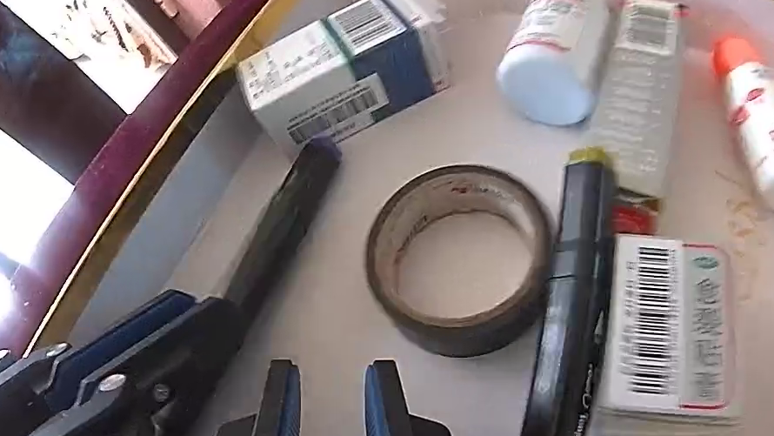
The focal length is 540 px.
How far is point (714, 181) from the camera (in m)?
0.15
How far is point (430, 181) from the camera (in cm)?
16.7
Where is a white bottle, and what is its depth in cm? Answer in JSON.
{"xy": [556, 57], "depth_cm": 15.4}
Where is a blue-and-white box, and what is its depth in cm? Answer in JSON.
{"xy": [338, 83], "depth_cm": 19.1}
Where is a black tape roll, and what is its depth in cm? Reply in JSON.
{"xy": [443, 335], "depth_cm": 14.6}
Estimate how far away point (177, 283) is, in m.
0.21
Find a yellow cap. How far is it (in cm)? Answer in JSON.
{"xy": [589, 173], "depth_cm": 12.8}
